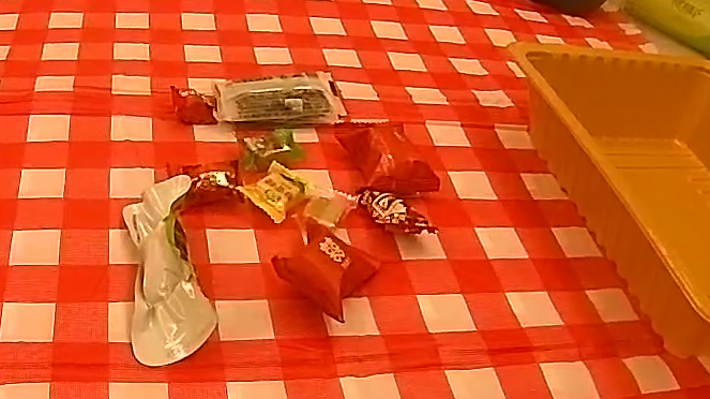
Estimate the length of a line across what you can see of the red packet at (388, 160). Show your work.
Actual size: about 5.4 cm
Edge pixels: (363, 123), (411, 195)
Size in pixels = sqrt((411 - 363)^2 + (195 - 123)^2) = 87 px
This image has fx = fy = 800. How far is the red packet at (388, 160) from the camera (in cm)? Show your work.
Depth = focal length * actual size / size in pixels = 800 * 5.4 / 87 = 49.7 cm
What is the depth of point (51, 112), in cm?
51.0
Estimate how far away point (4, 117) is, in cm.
49.8
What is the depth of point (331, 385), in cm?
37.3
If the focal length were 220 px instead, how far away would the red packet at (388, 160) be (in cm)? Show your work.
Depth = focal length * actual size / size in pixels = 220 * 5.4 / 87 = 13.7 cm
